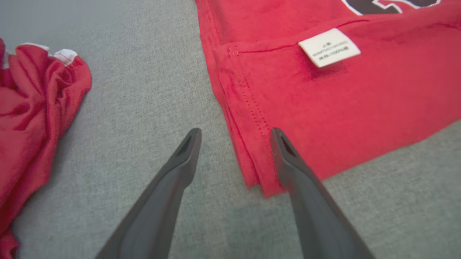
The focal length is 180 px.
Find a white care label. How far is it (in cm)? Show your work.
Pixel: (329, 48)
Endpoints: (308, 56), (350, 39)
Size in the image = sqrt((350 - 308)**2 + (56 - 39)**2) = 45 px
Actual size ~ 2.8 cm
Depth = focal length * actual size / size in the image = 180 * 2.8 / 45 = 11.2 cm
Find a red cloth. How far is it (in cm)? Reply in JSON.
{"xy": [44, 85], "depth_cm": 14.2}
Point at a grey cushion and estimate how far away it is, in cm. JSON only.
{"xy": [133, 37], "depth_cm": 18.3}
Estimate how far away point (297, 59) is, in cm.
12.7
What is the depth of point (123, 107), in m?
0.146
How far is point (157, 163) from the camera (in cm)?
12.2
